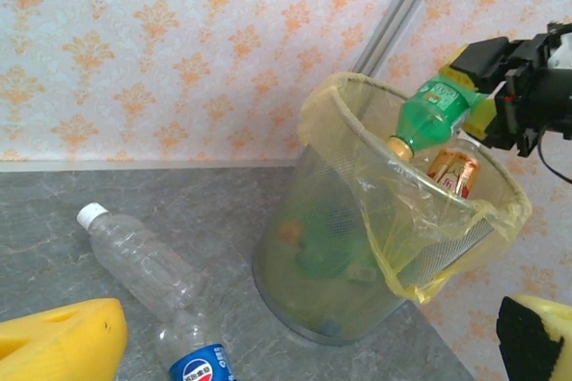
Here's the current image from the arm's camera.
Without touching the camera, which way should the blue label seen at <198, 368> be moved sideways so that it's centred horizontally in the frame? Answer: right
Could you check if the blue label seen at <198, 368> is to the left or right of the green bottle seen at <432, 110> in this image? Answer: left
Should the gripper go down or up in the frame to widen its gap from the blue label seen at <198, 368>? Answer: up
